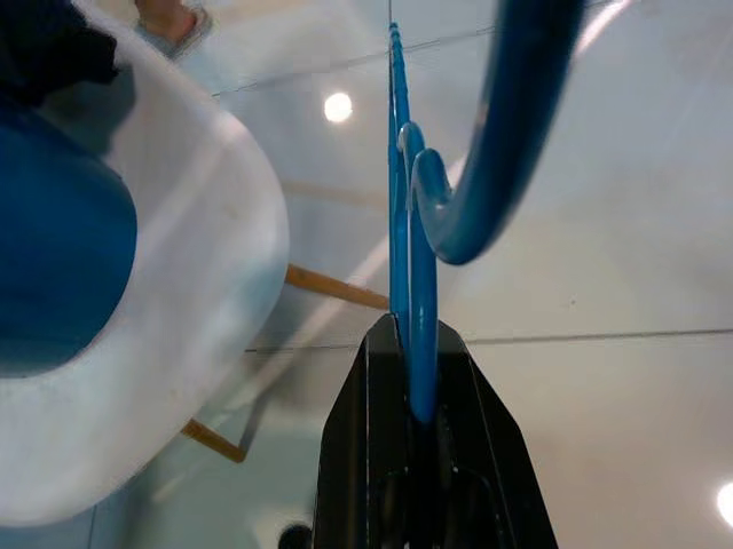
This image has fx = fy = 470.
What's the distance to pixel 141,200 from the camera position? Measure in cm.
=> 47.3 cm
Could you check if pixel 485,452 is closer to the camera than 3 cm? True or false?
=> false
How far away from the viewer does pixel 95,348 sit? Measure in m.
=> 0.451 m
